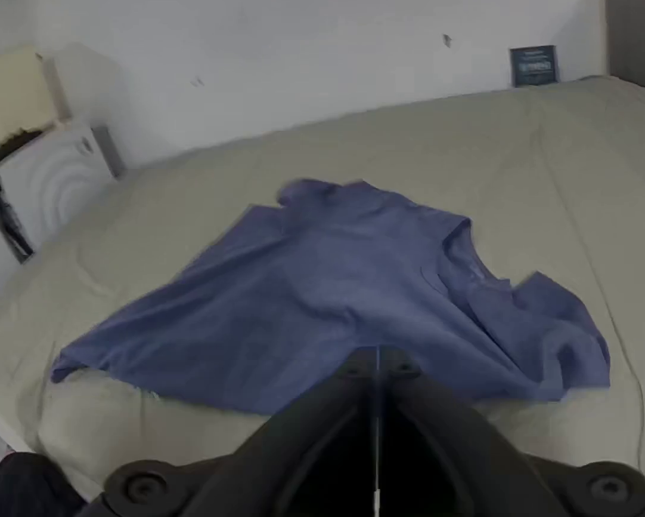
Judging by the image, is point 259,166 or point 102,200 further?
point 102,200

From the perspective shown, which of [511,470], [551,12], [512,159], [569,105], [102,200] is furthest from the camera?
[102,200]

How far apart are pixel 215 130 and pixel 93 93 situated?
0.767 m

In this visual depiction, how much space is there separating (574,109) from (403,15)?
25.72 inches

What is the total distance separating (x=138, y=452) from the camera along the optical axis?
313 millimetres

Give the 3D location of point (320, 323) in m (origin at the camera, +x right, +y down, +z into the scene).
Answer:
(-0.003, 0.068, 0.352)

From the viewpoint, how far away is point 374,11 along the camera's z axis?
0.918m

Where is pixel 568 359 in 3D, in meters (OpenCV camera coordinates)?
(0.200, 0.094, 0.227)

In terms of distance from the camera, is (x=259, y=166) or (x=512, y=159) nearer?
(x=512, y=159)

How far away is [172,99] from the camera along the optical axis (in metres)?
1.290

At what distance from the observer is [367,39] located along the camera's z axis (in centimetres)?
98.5

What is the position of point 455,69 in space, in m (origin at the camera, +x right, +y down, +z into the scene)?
(0.448, -0.650, 0.981)

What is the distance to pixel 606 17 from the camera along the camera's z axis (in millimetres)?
627

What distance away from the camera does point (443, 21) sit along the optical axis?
0.884 metres

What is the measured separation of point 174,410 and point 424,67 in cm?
117.7

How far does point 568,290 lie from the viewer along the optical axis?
0.938ft

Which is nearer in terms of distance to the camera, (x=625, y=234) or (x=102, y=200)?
(x=625, y=234)

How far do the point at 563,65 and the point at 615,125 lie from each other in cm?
59.9

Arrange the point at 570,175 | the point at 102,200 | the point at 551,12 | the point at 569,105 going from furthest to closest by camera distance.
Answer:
the point at 102,200, the point at 551,12, the point at 569,105, the point at 570,175

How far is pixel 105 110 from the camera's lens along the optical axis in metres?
1.395

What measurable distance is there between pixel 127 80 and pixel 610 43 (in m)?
1.955

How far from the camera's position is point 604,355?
223 millimetres

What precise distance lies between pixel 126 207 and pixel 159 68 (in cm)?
69.2
